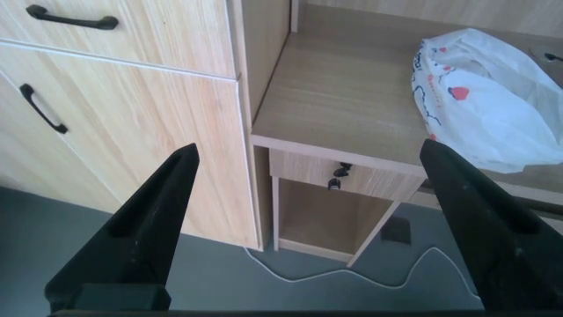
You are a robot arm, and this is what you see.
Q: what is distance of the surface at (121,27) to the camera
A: It's roughly 38.1 centimeters from the lens.
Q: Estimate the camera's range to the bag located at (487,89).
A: Estimated at 42.2 centimeters.
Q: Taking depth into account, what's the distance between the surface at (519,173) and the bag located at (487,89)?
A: Roughly 15.7 centimeters.
